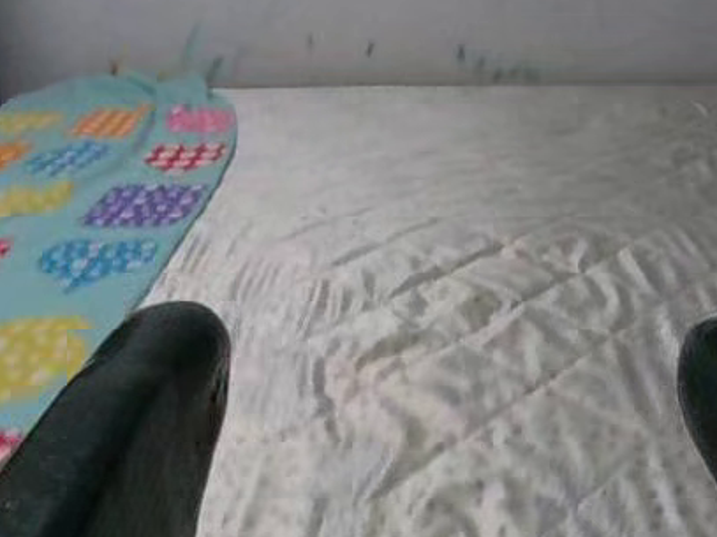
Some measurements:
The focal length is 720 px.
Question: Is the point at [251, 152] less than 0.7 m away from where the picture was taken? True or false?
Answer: False.

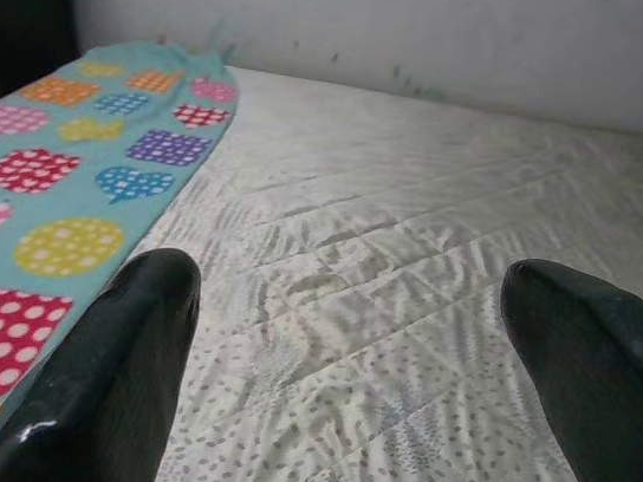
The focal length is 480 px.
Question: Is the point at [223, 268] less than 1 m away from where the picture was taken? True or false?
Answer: True.

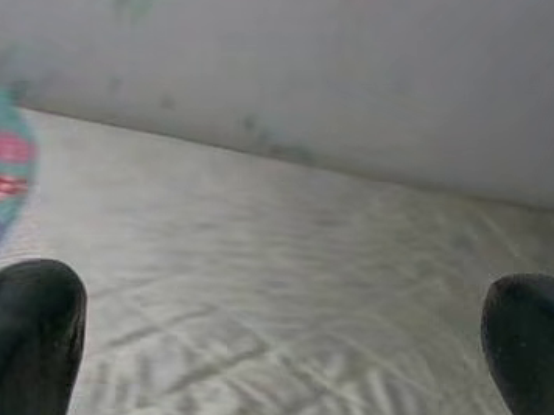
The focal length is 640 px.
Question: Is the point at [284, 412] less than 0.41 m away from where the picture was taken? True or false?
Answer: False.

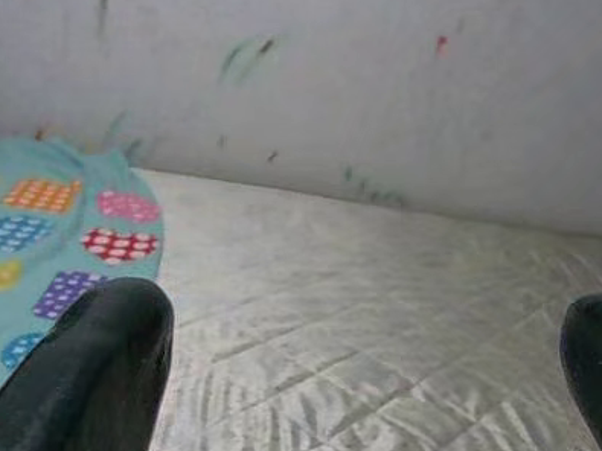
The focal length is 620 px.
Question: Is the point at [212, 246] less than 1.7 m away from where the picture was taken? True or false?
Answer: True.

